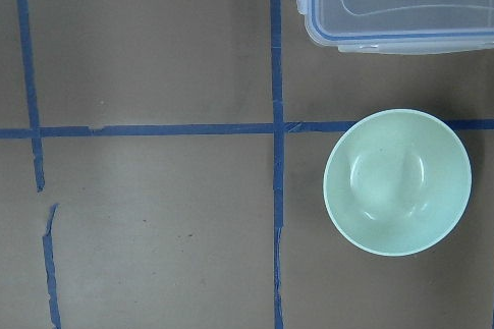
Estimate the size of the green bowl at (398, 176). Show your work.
Real span ≈ 13.2 cm
Opposite edges: (324, 182), (471, 182)
Span in pixels = 471 − 324 = 147 px
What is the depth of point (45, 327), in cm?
51.6
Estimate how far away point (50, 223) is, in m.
0.493
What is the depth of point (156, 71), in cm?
46.1
